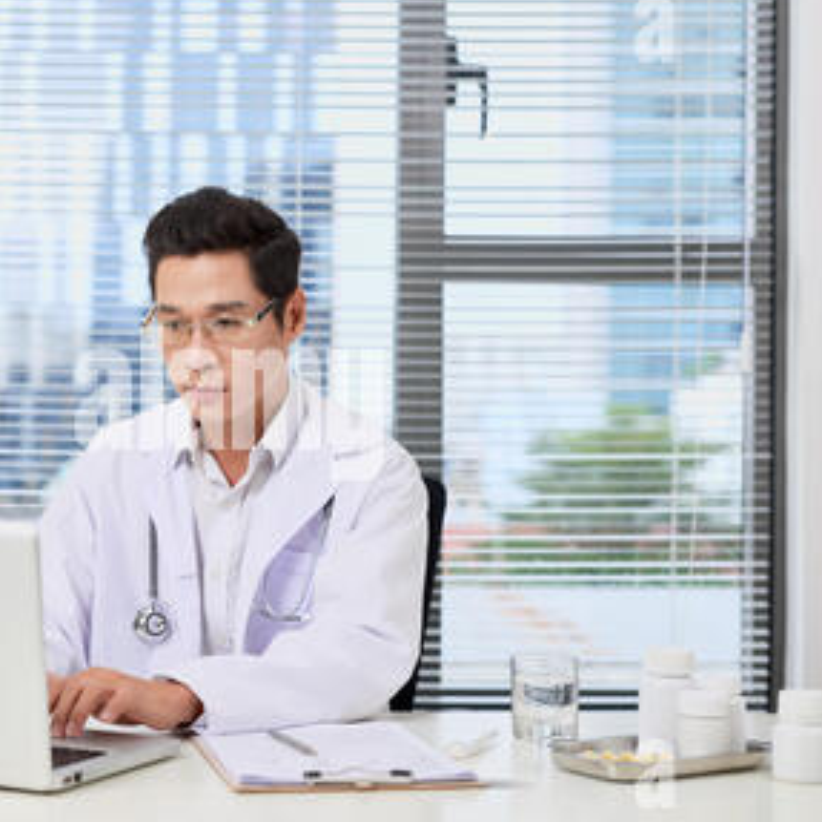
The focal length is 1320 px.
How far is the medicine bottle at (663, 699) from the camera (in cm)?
142.2
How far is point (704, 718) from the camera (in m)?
1.349
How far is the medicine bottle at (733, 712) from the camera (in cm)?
136.3
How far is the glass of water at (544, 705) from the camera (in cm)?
151.0
